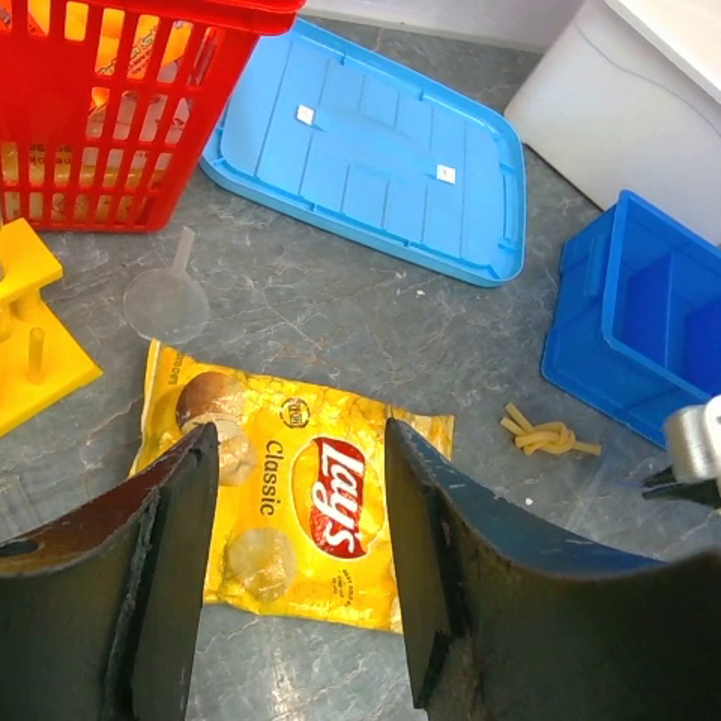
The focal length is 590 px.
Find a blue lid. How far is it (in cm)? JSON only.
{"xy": [340, 138], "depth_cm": 57.0}
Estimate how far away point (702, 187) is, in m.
0.606
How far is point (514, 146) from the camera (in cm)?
65.3
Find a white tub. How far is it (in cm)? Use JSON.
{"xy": [651, 98], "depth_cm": 57.1}
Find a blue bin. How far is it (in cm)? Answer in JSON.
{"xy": [664, 323], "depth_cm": 55.7}
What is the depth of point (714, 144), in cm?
57.0
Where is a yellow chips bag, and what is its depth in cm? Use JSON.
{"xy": [301, 532], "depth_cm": 39.2}
